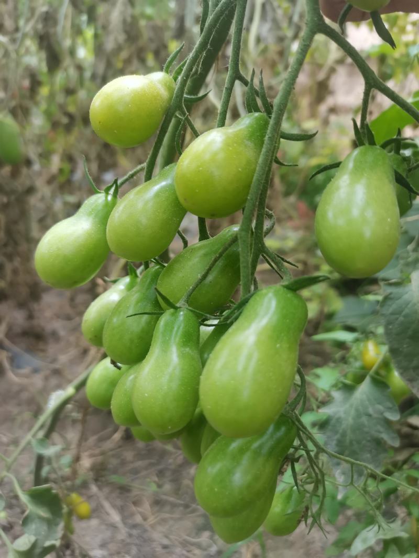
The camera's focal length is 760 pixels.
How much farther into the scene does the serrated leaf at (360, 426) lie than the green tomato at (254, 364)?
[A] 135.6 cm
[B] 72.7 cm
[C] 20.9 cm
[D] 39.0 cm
C
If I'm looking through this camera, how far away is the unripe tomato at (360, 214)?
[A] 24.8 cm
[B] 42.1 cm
A
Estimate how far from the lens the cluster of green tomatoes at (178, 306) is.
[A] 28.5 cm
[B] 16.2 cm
A
